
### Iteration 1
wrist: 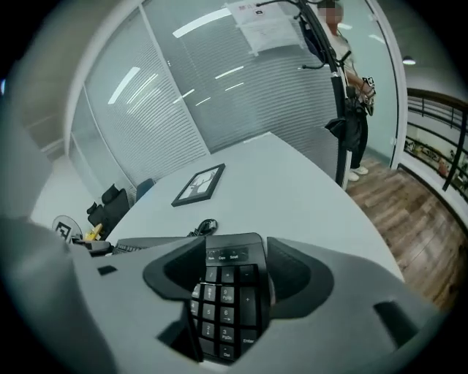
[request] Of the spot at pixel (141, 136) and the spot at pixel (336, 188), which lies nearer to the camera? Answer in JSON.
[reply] {"answer": "spot at pixel (336, 188)"}
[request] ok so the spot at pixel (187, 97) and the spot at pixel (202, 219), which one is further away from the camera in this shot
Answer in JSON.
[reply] {"answer": "spot at pixel (187, 97)"}

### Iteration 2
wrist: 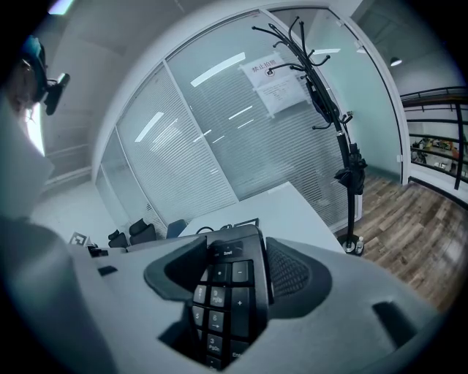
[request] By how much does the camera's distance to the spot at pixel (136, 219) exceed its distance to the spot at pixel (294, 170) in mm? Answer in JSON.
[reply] {"answer_mm": 714}
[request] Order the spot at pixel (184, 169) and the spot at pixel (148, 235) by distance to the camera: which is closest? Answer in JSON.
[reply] {"answer": "spot at pixel (184, 169)"}
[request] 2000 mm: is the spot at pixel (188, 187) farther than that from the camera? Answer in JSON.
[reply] {"answer": false}
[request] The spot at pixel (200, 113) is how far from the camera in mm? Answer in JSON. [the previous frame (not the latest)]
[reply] {"answer_mm": 636}
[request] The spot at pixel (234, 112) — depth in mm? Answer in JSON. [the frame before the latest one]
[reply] {"answer_mm": 621}
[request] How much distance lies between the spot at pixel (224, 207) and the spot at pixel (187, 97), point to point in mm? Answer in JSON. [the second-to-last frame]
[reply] {"answer_mm": 767}
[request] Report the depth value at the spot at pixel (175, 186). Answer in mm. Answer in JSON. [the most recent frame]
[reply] {"answer_mm": 1027}
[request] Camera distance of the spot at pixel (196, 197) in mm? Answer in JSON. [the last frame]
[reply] {"answer_mm": 1016}
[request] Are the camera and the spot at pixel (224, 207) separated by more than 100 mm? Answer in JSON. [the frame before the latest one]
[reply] {"answer": true}
